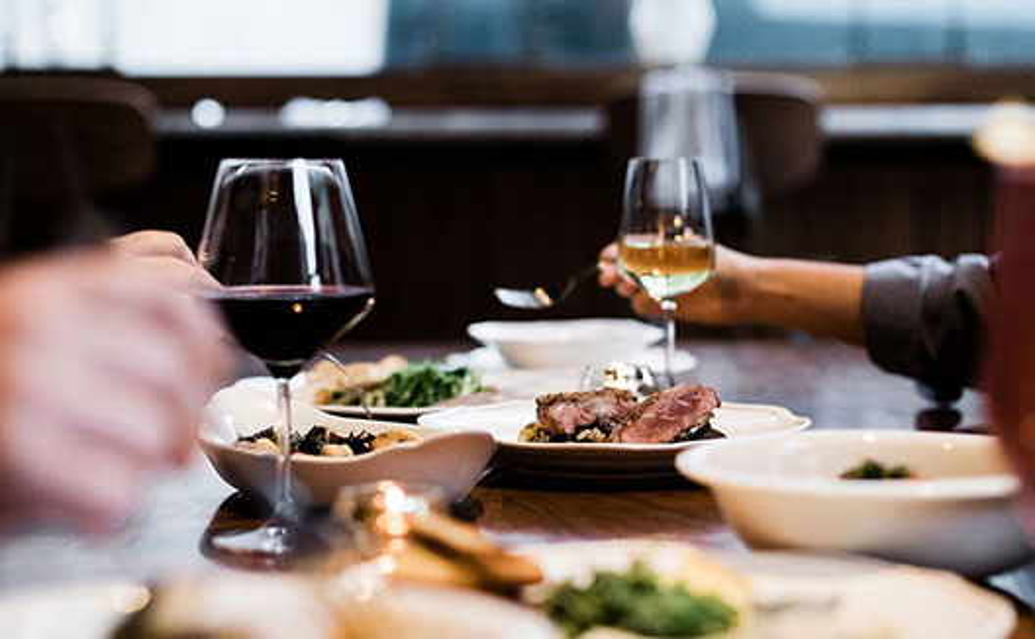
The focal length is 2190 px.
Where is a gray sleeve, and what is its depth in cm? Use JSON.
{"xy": [928, 318], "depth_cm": 196.0}
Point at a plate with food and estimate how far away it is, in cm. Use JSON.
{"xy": [614, 428], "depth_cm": 149.2}
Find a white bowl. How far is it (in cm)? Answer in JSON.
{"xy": [869, 510], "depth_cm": 112.9}
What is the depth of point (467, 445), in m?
1.350
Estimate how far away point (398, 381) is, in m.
1.870
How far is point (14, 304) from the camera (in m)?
0.996
